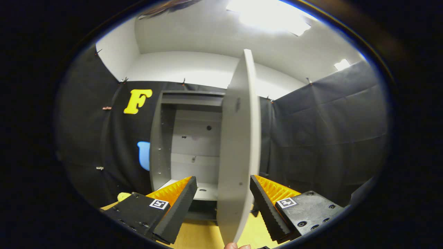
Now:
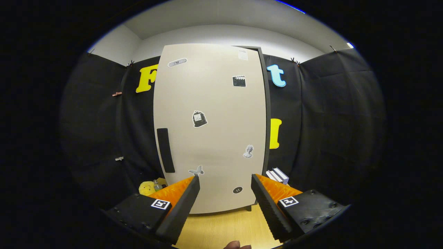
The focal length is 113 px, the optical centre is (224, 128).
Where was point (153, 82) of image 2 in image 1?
[140, 107]
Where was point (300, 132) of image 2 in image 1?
[265, 164]
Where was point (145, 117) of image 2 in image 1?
[129, 137]
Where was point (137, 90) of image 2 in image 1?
[124, 111]
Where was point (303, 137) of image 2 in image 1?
[267, 168]
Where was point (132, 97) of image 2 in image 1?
[119, 115]
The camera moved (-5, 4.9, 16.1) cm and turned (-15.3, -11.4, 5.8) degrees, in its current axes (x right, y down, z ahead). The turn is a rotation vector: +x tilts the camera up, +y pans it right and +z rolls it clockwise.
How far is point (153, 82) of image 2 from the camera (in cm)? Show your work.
Match in image 1: (140, 107)
Lens distortion: too large to triangulate
Depth by eye ≈ 72.1 cm
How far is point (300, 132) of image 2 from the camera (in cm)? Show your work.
Match in image 1: (265, 164)
Lens distortion: too large to triangulate
Depth by eye ≈ 95.6 cm
